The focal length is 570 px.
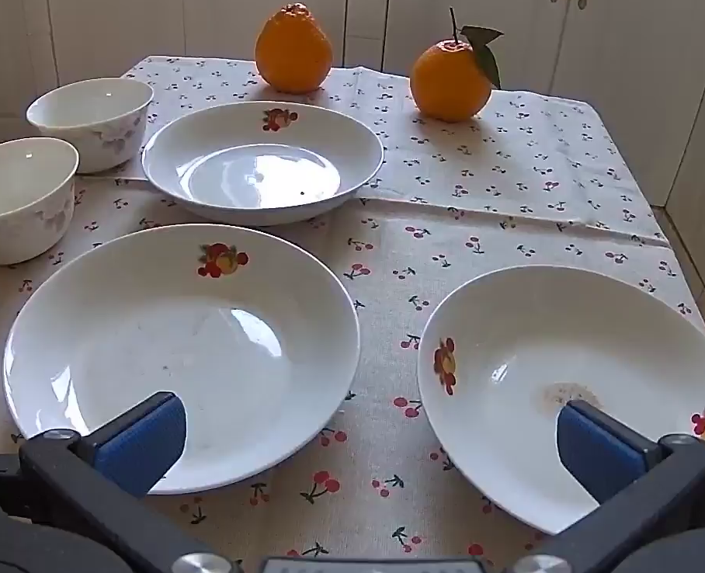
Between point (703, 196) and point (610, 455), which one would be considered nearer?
point (610, 455)

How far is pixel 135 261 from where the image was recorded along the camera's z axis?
327 millimetres

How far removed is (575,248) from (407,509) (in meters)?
0.250

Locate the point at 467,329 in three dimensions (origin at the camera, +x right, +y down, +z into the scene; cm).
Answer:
(6.1, 2.3, 30.5)

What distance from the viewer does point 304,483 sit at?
0.246 meters

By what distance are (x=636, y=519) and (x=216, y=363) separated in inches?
10.07

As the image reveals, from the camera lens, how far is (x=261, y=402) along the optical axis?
280 millimetres

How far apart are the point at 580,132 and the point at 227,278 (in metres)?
0.431

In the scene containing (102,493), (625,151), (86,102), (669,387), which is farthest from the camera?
(625,151)

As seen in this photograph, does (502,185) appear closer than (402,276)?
No

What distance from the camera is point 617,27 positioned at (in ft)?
3.473

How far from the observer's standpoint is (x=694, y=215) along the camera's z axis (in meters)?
1.169

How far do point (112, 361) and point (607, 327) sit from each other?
0.281 metres

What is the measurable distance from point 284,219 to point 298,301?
0.077 meters

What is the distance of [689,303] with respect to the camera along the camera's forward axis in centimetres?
36.4

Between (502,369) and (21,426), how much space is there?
9.56 inches

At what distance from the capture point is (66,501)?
0.068m

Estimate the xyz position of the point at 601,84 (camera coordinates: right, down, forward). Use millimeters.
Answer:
(551, -448, 1148)

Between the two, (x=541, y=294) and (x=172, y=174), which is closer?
(x=541, y=294)

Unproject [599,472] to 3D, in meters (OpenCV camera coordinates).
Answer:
(0.050, 0.038, 0.106)

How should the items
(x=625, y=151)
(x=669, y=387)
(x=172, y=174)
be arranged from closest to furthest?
(x=669, y=387) → (x=172, y=174) → (x=625, y=151)

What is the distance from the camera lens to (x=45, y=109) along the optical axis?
435mm

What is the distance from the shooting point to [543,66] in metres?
1.149
